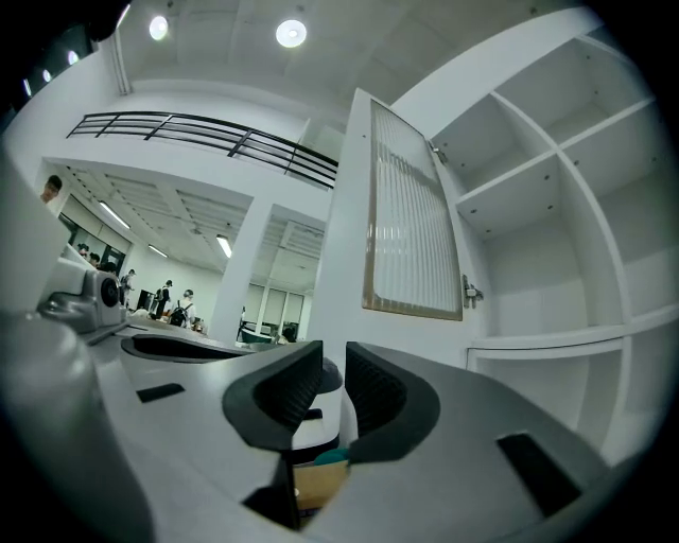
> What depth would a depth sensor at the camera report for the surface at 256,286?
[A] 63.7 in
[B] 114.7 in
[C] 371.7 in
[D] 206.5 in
D
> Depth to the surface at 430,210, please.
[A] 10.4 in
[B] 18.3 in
A
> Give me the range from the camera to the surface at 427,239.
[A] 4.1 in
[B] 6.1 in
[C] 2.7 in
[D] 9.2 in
D
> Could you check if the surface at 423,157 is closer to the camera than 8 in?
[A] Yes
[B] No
B
